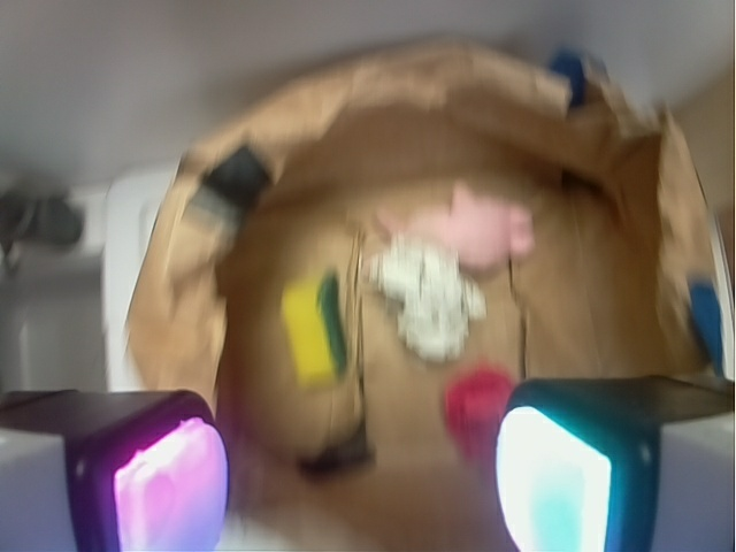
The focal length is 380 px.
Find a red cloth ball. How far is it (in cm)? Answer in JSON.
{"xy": [477, 399], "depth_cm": 20.7}
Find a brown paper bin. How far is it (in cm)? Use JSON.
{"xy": [173, 311], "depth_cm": 14.7}
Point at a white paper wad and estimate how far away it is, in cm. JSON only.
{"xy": [427, 296], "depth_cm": 19.2}
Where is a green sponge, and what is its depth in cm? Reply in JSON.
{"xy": [314, 329], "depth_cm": 20.8}
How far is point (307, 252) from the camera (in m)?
0.247
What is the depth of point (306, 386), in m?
0.236
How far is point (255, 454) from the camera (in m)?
0.235
